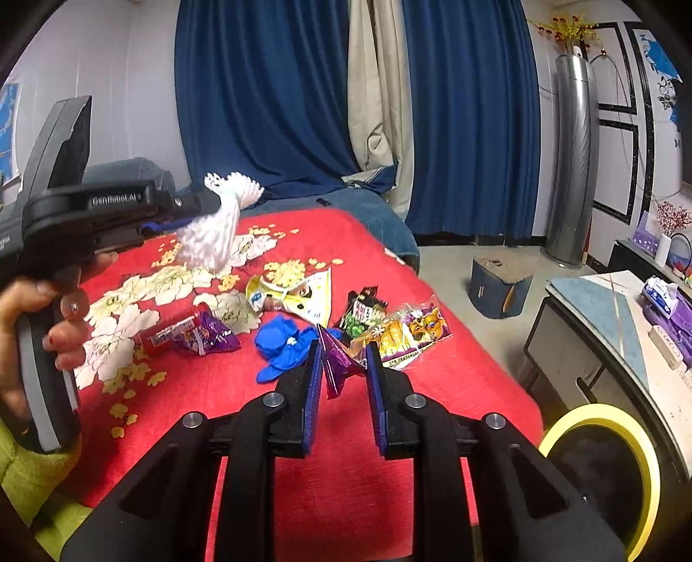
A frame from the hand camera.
Checking: how far is the surface at (568, 273) from the surface at (325, 163)? (in centimetres)
201.8

Say which is nearer to the lens: the surface at (426, 380) or the surface at (430, 139).
surface at (426, 380)

How much is the distance from the surface at (293, 379) to the surface at (426, 380)? (in centimetres)
16.3

What is the depth value of the surface at (204, 83)? (in centimetres)
118.8

Check if the surface at (293, 379) is closer to camera than the surface at (325, 163). (yes/no)
Yes.

Which sits in front relative to the camera, the surface at (357, 385) or the surface at (568, 273)?
surface at (357, 385)

How distant is the surface at (357, 385) from the surface at (204, 83)? (in centimetres)
194.4

